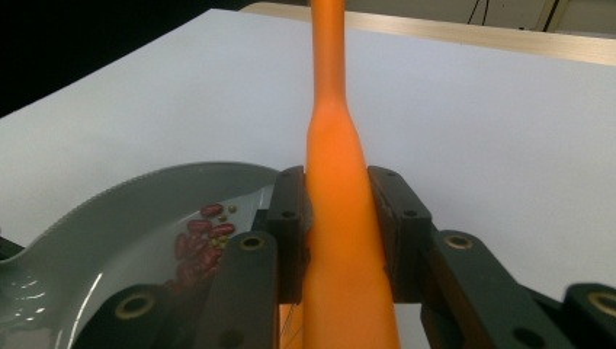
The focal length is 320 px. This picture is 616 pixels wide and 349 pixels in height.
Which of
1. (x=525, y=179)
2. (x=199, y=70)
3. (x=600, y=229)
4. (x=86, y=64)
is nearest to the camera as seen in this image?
(x=600, y=229)

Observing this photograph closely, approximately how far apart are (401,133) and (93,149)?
0.274m

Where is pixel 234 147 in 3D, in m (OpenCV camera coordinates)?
(-0.060, -0.022, 0.263)

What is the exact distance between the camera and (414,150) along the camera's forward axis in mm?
232

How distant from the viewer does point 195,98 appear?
328 mm

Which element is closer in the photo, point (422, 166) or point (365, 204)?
point (365, 204)

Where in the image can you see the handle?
[334, 137]

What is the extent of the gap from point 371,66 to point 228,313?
0.314 metres

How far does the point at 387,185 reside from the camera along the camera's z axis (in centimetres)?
9.4

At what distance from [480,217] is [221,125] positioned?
21.8 centimetres

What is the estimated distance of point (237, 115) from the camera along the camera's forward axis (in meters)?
0.295

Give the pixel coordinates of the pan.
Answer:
(102, 218)

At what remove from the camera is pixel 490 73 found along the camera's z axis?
0.287 m

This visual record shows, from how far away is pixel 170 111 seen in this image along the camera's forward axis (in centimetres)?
31.6

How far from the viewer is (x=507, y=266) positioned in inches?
6.48

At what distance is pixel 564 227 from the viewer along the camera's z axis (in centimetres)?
17.5

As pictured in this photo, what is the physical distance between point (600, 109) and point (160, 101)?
1.281 ft

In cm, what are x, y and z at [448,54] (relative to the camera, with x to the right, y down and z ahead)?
(14.3, -12.1, 32.0)

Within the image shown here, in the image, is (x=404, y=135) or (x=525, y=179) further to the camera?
(x=404, y=135)
